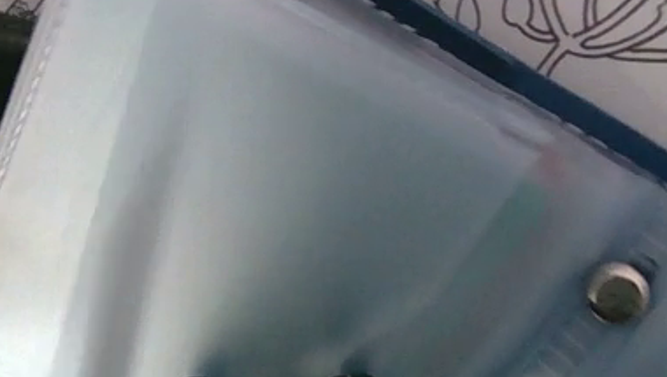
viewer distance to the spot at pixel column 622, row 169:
8.3 cm
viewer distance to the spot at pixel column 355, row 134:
8.5 cm
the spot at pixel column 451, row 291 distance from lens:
9.1 cm
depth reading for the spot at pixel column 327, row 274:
9.3 cm
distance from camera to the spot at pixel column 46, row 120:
9.3 cm
